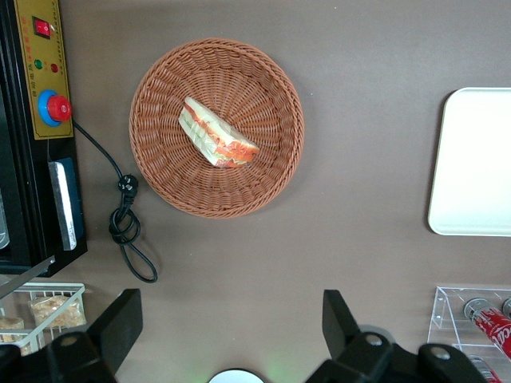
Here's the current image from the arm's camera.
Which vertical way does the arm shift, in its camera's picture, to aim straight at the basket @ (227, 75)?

Needs to go up.

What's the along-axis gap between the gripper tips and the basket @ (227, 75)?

Roughly 16 inches ahead of the tips.

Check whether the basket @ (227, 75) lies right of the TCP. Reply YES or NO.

NO

